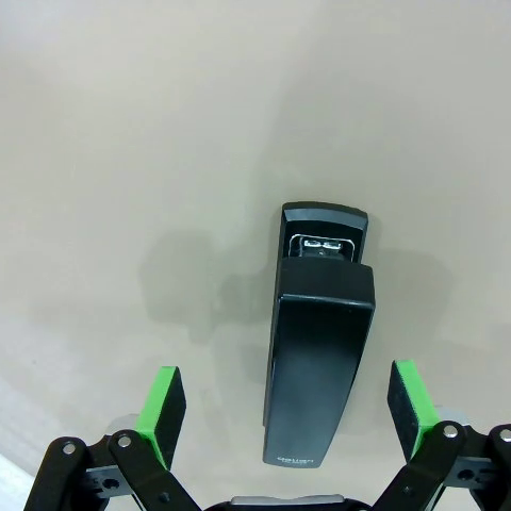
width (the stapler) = 28 millimeters
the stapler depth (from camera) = 116 millimeters
